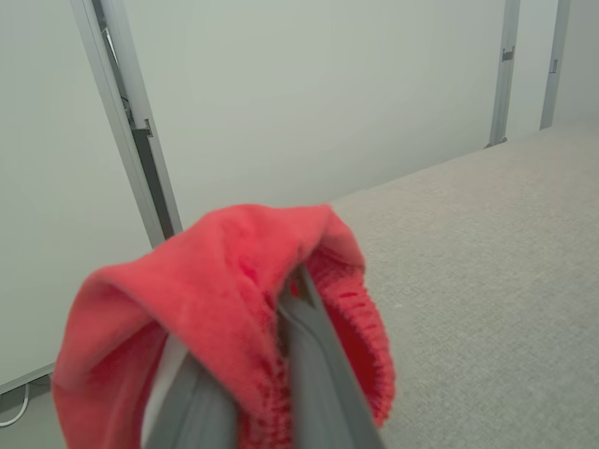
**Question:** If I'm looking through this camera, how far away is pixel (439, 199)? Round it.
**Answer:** 47 centimeters.

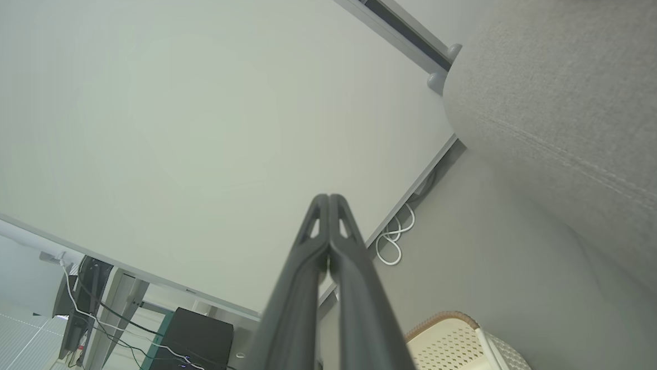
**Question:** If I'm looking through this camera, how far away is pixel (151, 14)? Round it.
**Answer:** 58 centimeters.

